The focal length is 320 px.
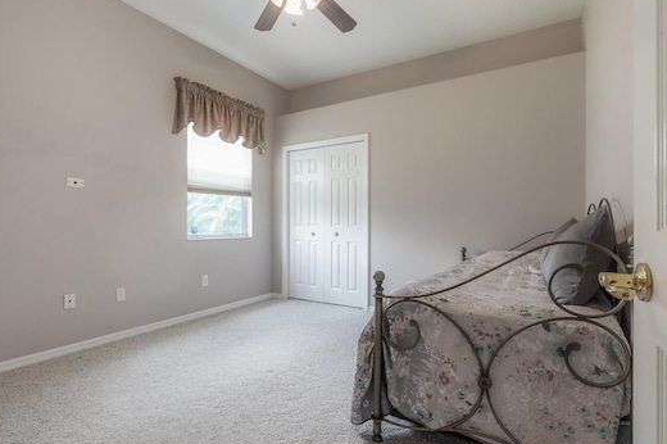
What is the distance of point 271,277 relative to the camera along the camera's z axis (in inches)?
173

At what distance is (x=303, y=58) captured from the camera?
383 cm

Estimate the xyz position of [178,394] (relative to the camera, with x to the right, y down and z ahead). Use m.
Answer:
(-0.89, 1.01, 1.87)

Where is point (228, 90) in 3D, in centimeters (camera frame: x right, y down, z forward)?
(-119, -151, 385)

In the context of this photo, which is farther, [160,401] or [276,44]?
[276,44]

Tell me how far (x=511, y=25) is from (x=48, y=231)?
4379mm

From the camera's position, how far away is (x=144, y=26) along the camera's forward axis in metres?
3.12

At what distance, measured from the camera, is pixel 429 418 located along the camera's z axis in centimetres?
127

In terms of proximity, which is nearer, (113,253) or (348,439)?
(348,439)

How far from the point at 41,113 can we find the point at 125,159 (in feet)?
1.93

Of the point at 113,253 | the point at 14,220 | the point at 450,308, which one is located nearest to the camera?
the point at 450,308

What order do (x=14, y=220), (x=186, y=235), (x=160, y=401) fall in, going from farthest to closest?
(x=186, y=235) > (x=14, y=220) > (x=160, y=401)

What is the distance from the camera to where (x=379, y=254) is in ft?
11.9

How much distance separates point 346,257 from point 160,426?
260 centimetres

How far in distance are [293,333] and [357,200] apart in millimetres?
1693

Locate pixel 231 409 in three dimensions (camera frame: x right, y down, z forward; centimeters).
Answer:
(-54, 101, 169)

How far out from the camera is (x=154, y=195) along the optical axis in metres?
3.15

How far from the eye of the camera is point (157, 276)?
314 centimetres

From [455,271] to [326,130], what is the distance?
2556mm

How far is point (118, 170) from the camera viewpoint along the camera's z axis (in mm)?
2904

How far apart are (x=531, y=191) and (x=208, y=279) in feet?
11.2

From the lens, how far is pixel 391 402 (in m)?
1.38

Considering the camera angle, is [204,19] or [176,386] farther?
[204,19]
